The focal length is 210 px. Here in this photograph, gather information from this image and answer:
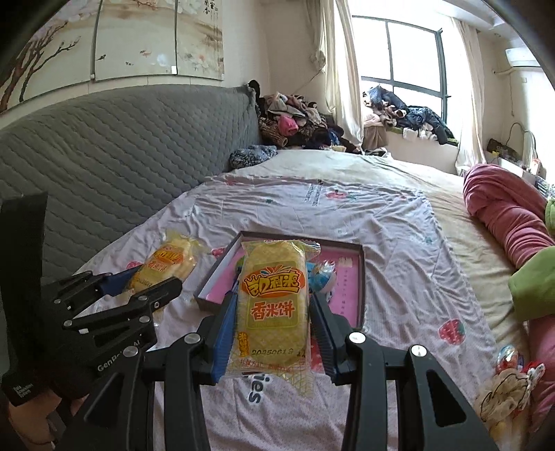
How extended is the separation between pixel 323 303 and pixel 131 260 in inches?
22.82

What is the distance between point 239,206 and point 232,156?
0.728 meters

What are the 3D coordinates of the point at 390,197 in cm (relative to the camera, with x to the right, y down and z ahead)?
(44.4, -17.3, 72.5)

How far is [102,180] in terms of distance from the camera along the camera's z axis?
546 millimetres

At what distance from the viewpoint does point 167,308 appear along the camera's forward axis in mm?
371

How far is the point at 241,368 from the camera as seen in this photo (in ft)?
0.313

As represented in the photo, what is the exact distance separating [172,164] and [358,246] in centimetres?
86.6

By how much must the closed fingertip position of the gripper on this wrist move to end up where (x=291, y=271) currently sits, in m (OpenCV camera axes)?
(0.008, -0.020, -0.008)

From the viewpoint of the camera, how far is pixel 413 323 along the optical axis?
0.990 ft

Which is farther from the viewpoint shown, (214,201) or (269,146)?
(269,146)

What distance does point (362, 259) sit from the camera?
1.422ft

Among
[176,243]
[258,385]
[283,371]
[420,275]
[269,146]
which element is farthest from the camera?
[269,146]

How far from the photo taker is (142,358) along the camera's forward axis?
0.061m

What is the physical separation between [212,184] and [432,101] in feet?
11.315

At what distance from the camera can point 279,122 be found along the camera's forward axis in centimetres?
163.0

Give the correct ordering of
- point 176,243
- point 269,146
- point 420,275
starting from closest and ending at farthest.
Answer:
point 176,243, point 420,275, point 269,146

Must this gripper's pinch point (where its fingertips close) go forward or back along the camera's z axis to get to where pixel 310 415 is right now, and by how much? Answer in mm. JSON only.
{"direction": "forward", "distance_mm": 74}

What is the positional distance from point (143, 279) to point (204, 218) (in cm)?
52.5

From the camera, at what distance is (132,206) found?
686mm

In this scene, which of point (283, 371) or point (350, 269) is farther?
point (350, 269)

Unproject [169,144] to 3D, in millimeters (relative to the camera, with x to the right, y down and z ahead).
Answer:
(-494, -458, 826)

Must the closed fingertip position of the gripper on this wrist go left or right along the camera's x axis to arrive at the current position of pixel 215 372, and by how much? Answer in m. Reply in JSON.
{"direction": "left", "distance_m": 0.022}

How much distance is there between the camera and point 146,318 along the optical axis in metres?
0.108

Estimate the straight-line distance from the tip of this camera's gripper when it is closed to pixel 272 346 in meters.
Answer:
0.038

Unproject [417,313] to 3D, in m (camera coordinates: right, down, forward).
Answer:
(0.266, 0.132, 0.320)

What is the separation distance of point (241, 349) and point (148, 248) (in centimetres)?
57.1

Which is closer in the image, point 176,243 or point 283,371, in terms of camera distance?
point 283,371
